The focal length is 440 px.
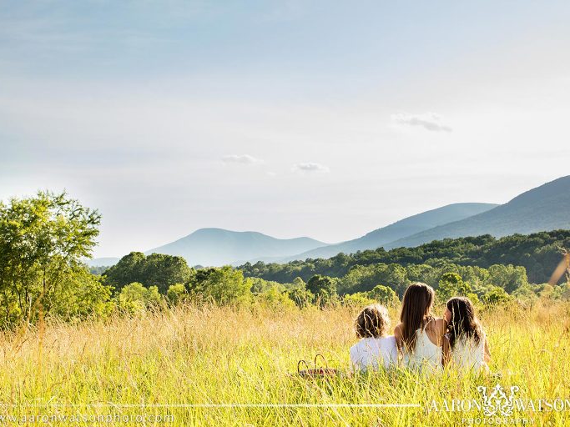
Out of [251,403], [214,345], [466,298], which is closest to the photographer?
[251,403]

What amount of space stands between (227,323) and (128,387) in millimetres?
2748

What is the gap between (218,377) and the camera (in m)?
4.75

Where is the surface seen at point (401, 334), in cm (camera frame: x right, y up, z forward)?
(127, -133, 485)

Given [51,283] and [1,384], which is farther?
[51,283]

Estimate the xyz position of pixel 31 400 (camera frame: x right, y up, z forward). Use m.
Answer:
(-2.46, -1.82, 4.33)

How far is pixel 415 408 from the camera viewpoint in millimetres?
3374

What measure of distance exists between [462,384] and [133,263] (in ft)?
233

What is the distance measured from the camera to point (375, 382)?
418 centimetres

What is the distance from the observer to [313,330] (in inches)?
280

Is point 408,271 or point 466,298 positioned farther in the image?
point 408,271

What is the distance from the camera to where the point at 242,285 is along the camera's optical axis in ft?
140

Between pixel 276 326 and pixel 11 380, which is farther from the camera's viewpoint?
pixel 276 326

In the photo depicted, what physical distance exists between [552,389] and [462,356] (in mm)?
1303

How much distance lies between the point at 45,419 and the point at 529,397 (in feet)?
13.2

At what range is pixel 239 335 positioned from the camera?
22.5ft

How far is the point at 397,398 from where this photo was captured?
361 centimetres

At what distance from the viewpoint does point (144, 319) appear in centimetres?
766

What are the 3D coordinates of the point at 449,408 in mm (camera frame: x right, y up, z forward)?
(1208, -1432, 3244)

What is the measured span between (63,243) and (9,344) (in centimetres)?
2232

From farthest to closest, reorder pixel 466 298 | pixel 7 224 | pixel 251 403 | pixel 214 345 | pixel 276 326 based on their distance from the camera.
pixel 7 224
pixel 276 326
pixel 214 345
pixel 466 298
pixel 251 403

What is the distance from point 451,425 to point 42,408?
11.7ft

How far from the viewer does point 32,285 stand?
25586 millimetres
